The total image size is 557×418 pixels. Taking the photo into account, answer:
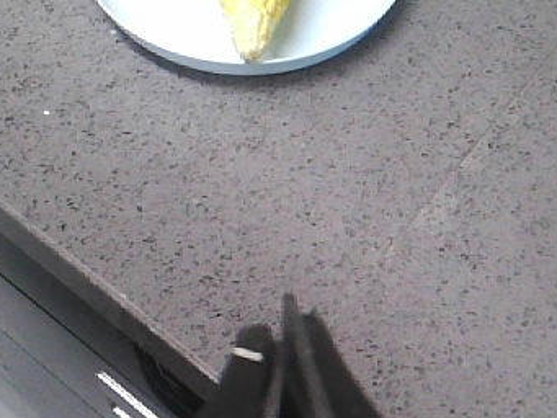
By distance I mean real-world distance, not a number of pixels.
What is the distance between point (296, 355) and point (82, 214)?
0.282 meters

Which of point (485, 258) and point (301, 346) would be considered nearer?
point (301, 346)

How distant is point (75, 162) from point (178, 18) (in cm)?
10.3

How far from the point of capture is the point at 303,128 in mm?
402

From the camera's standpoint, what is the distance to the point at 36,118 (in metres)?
0.397

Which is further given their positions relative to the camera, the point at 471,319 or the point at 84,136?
the point at 84,136

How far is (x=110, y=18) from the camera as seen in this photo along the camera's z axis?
43.5 cm

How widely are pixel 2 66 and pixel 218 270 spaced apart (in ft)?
0.539

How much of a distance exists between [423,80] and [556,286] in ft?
0.415

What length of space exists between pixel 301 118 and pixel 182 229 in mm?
87

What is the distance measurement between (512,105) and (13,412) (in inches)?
37.48

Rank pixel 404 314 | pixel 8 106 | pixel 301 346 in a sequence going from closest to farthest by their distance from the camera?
pixel 301 346 → pixel 404 314 → pixel 8 106

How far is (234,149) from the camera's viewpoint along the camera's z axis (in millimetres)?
393

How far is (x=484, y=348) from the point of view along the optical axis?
345mm

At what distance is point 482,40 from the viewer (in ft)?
1.441

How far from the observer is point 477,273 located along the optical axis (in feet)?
1.193

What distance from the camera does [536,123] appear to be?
41.0cm

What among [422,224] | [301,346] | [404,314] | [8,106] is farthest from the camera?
[8,106]

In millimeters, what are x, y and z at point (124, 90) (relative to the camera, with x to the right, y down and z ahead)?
(-79, -61, 409)

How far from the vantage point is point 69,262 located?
0.357 m

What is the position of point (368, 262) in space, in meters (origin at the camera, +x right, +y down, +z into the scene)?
(0.040, 0.024, 0.364)

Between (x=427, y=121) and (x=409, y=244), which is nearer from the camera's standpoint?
(x=409, y=244)

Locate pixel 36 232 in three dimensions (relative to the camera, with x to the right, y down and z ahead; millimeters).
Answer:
(-109, 11, 364)
